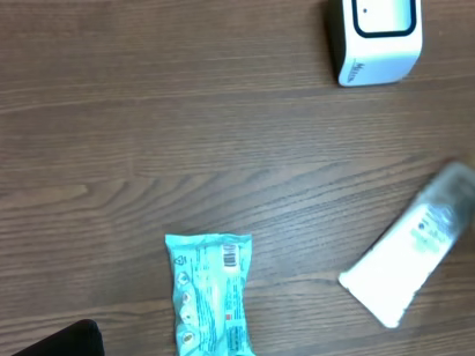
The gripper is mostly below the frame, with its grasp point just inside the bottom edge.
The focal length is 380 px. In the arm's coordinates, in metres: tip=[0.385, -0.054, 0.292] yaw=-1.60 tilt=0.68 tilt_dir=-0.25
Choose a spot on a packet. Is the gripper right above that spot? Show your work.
Packet: at (210, 303)
Where the gripper would land: (239, 302)
Offset right in the image: about -0.027 m
Offset up in the image: about -0.001 m
Image right, in the arm's axes = (cos(yaw), sin(yaw)) = (cos(-1.60), sin(-1.60)) = (-0.029, -1.000)
Image up, in the arm's axes = (-sin(yaw), cos(yaw)) = (1.000, -0.029)
Move = offset right * image right + offset up * image up = -0.027 * (-0.029, -1.000) + (-0.001) * (1.000, -0.029) = (0.000, 0.027) m
Target = tip + move = (0.385, -0.054) + (0.000, 0.027) = (0.385, -0.027) m
Distance to move = sqrt(0.000^2 + 0.027^2) = 0.027 m
Lined up (within 0.02 m)? 0.027 >= 0.02, so no
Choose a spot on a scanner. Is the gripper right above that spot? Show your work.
Scanner: at (376, 42)
Where the gripper would land: (239, 302)
Offset right in the image: about 0.127 m
Offset up in the image: about 0.267 m
Image right, in the arm's axes = (cos(yaw), sin(yaw)) = (cos(-1.60), sin(-1.60)) = (-0.029, -1.000)
Image up, in the arm's axes = (-sin(yaw), cos(yaw)) = (1.000, -0.029)
Move = offset right * image right + offset up * image up = 0.127 * (-0.029, -1.000) + 0.267 * (1.000, -0.029) = (0.263, -0.135) m
Target = tip + move = (0.385, -0.054) + (0.263, -0.135) = (0.648, -0.189) m
Distance to move = sqrt(0.263^2 + (-0.135)^2) = 0.296 m
Lined up (within 0.02 m)? 0.296 >= 0.02, so no
